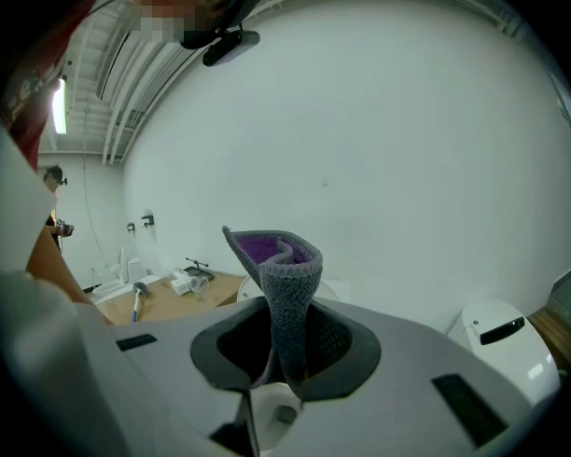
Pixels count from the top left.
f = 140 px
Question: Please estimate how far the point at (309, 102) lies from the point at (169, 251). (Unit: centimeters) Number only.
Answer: 148.5

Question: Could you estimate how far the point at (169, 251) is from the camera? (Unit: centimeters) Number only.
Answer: 105.7

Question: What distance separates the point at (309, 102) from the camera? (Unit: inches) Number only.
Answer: 18.3

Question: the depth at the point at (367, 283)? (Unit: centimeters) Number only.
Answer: 48.2

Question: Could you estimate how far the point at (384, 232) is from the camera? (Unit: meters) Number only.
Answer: 0.433

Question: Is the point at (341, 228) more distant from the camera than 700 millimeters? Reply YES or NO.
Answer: NO

